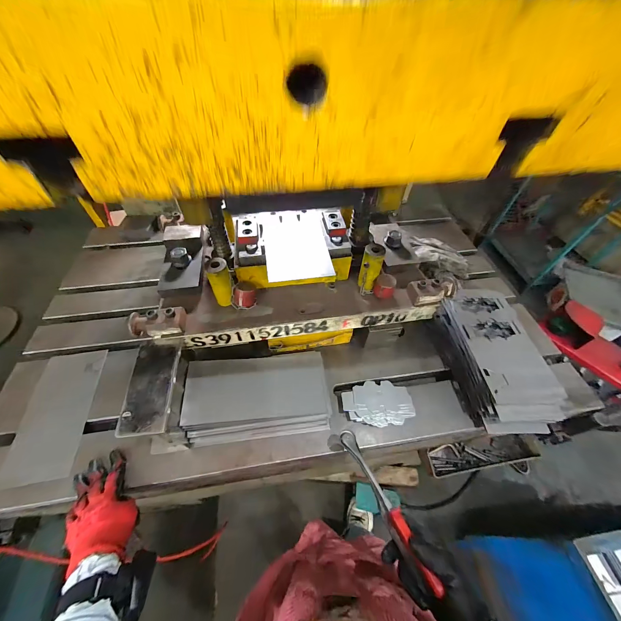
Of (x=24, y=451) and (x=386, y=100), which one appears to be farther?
(x=24, y=451)

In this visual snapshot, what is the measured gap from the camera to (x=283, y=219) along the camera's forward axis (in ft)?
1.92

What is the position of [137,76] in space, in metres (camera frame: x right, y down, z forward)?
(-0.084, -0.113, 0.129)

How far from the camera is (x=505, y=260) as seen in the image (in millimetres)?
2392

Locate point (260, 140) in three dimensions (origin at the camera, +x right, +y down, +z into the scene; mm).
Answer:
(-30, -101, 159)

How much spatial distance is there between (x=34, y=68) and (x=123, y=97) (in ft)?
0.11

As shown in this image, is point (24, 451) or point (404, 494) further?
point (404, 494)

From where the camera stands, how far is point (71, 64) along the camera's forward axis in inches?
4.83

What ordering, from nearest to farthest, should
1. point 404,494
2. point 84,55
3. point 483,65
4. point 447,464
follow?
point 84,55 < point 483,65 < point 447,464 < point 404,494

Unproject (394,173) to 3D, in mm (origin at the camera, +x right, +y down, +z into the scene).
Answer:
(60, -97, 189)

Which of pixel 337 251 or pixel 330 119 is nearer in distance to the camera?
pixel 330 119

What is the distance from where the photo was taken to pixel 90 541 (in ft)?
1.24

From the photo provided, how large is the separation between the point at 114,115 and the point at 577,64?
262 mm

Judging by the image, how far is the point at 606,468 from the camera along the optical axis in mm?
1368

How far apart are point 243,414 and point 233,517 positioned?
0.94 meters

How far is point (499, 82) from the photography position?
15.5 centimetres

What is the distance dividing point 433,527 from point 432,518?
0.04 meters

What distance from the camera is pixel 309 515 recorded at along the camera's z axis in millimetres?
1146

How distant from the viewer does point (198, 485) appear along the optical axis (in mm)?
508

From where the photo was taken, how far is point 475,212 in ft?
5.24

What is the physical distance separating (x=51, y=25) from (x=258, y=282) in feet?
1.49

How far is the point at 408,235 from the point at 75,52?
88.2cm

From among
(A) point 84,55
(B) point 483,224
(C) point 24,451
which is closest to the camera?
(A) point 84,55
